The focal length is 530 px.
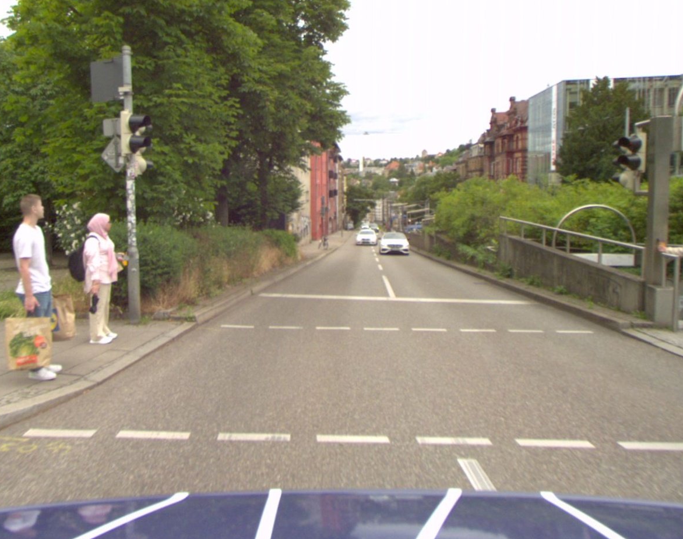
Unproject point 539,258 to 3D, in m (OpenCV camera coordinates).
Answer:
(4.60, -0.33, 13.35)

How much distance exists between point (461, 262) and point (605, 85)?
47.6m

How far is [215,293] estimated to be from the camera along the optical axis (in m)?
10.2

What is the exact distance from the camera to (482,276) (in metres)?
17.6

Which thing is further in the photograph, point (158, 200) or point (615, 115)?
point (615, 115)

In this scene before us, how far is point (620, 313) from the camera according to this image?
365 inches

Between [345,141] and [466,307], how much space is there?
7300 millimetres

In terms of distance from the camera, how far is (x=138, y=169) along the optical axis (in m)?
7.23

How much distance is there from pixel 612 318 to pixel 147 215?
7920 mm

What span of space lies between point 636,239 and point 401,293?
5408 mm

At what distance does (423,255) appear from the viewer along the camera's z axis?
3331 centimetres

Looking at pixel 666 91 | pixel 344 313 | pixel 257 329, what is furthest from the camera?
pixel 666 91

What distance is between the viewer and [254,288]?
40.5ft

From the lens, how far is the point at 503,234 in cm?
1833

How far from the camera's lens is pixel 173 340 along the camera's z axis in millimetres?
7060

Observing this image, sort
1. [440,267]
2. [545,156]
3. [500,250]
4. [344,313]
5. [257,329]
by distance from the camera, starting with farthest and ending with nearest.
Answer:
[545,156] > [440,267] > [500,250] > [344,313] > [257,329]

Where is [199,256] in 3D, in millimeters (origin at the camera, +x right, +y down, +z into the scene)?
(-2723, -258, 9772)

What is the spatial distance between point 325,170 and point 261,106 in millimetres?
53438

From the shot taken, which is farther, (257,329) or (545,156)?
(545,156)

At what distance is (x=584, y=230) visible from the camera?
55.5ft

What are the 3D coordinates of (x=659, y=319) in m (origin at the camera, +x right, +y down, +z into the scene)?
(4.41, 0.66, 8.21)

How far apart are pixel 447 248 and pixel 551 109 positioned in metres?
51.2

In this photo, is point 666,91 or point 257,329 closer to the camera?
point 257,329
